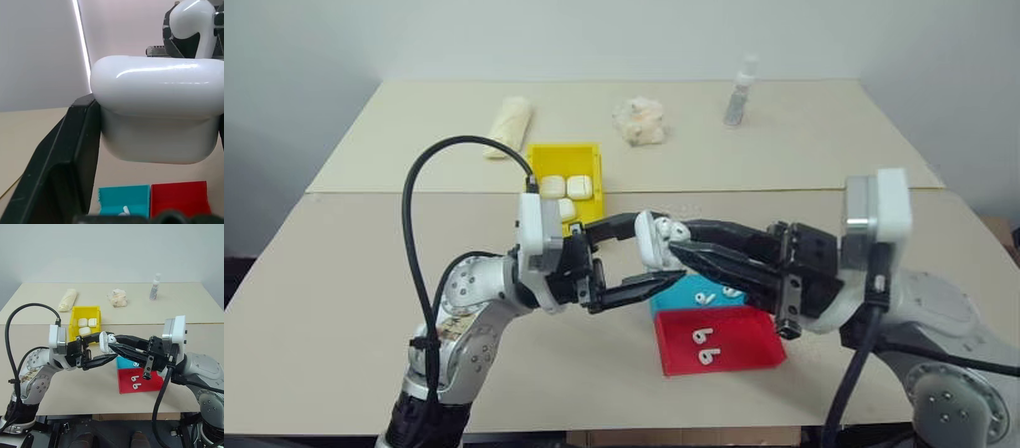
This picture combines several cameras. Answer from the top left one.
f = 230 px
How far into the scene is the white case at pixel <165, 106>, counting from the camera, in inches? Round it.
approximately 3 inches

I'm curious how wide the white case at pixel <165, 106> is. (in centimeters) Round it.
approximately 4 centimeters

